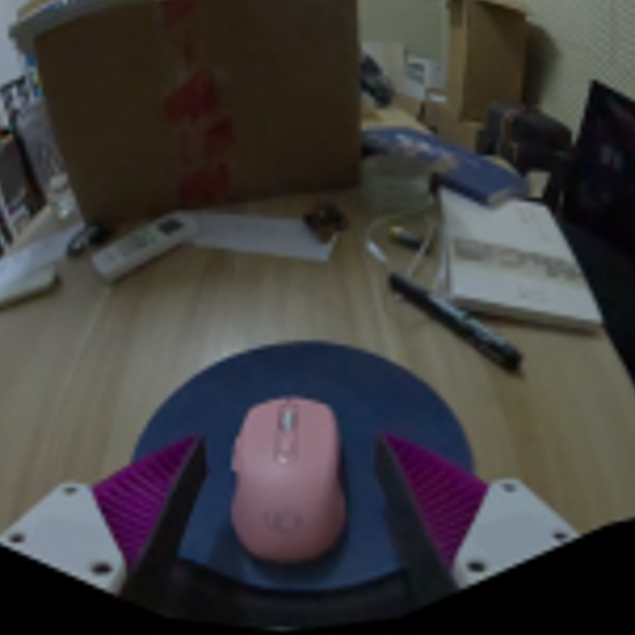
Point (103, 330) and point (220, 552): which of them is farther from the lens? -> Point (103, 330).
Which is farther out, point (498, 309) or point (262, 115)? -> Point (262, 115).
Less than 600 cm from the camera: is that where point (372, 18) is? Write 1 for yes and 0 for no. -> 1
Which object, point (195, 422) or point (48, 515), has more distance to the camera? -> Point (195, 422).
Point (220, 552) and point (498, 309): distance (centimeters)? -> About 29.3 cm.
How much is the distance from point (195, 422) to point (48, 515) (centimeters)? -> About 17.2 cm.
